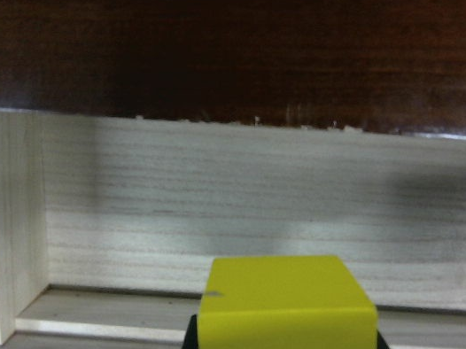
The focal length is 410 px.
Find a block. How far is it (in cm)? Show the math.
Location: (288, 323)
Edges: (198, 327), (376, 327)
Size in the image = 376 - 198 = 178 px
Actual size ≈ 5.0 cm
Distance from the camera = focal length × actual size / size in the image = 410 × 5.0 / 178 = 11.5 cm
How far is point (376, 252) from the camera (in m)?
0.236
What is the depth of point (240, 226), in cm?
23.8
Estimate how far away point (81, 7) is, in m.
0.138
